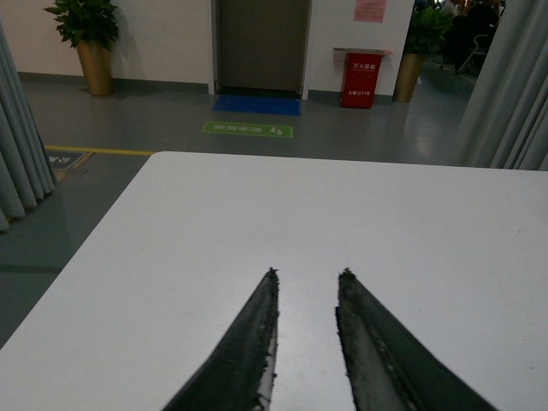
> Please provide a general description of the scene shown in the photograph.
The photograph shows an indoor space viewed across a white tabletop, with two dark gripper fingers at the lower edge. Beyond the table are a grey floor, a closed door with a blue mat in front of it, and potted plants on either side. Grey curtains hang at the left and right of the view.
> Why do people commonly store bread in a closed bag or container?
They do so to keep the bread from drying out and becoming stale.
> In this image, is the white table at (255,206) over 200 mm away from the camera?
yep
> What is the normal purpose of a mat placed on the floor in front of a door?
It is normally used for wiping dirt and moisture from shoes.
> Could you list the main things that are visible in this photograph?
A table, gripper fingers, a door, a floor mat, a green floor sign, a red box-like container, potted plants and curtains are visible.
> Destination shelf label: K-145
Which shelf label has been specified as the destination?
The specified destination shelf label is K-145.
